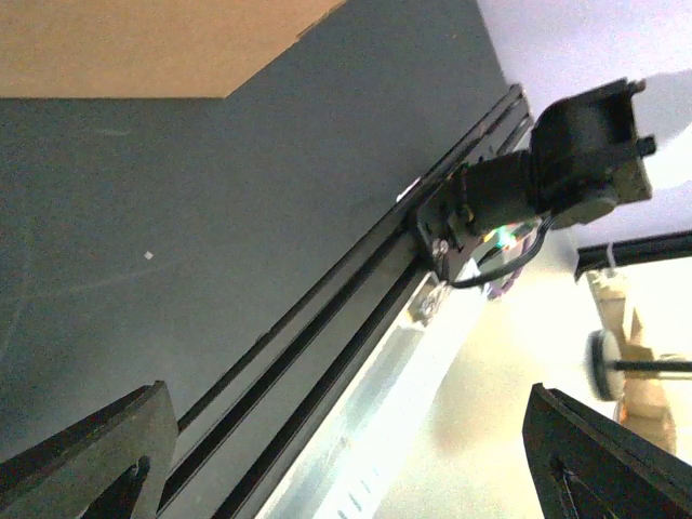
Question: how much left or right till im lined up with the sloping cardboard at (63, 48)
Write numbers in words.
Answer: nine centimetres left

Question: Along the direction of approach, how far does the sloping cardboard at (63, 48) lie ahead of the tips? Write numbers in words.
Answer: eight centimetres

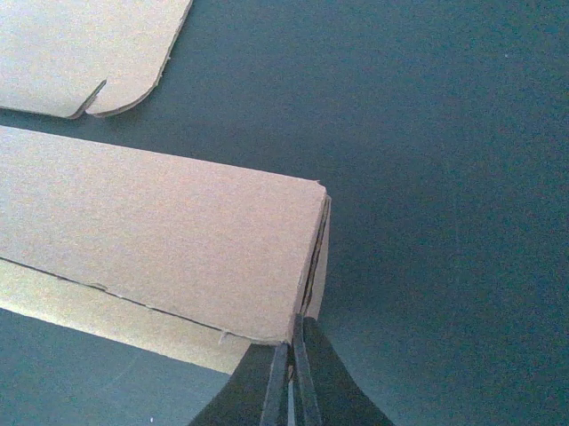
Question: how much left or right till im lined up with the sloping cardboard at (212, 250)
Write numbers in words.
Answer: two centimetres left

Question: Along the direction of approach, how far does the sloping cardboard at (212, 250) lie ahead of the tips? Write numbers in words.
Answer: one centimetre

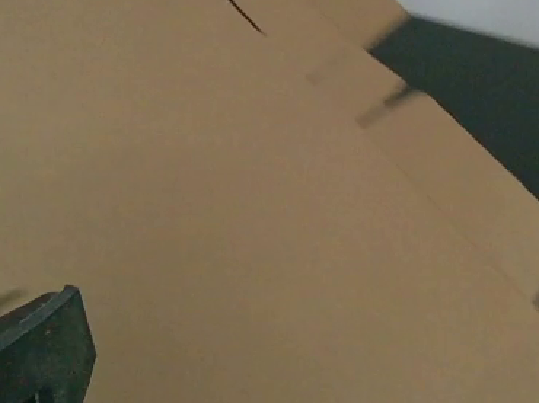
Question: how much left or right till im lined up with the box at (144, 117)
Write numbers in words.
Answer: thirteen centimetres left

Question: Along the direction of approach, how far does the box at (144, 117) lie ahead of the tips? Write numbers in words.
Answer: twenty-six centimetres

